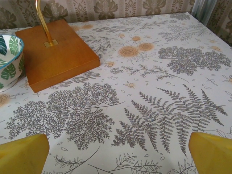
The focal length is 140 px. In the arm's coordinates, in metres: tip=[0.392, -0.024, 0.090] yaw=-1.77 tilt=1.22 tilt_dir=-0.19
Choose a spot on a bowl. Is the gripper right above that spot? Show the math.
Bowl: pixel (7, 58)
Where the gripper would land: (121, 171)
Gap right in the picture ≈ -0.204 m
Gap up in the picture ≈ 0.182 m
Picture right, in the arm's axes = (cos(yaw), sin(yaw)) = (cos(-1.77), sin(-1.77)) = (-0.198, -0.980)
Picture up, in the arm's axes = (-sin(yaw), cos(yaw)) = (0.980, -0.198)
Move = gap right × picture right + gap up × picture up = -0.204 × (-0.198, -0.980) + 0.182 × (0.980, -0.198) = (0.219, 0.164) m
New position = tip + move = (0.392, -0.024) + (0.219, 0.164) = (0.611, 0.140) m
Distance to move = √(0.219² + 0.164²) = 0.274 m
Lined up (within 0.02 m)? 0.274 ≥ 0.02, so no
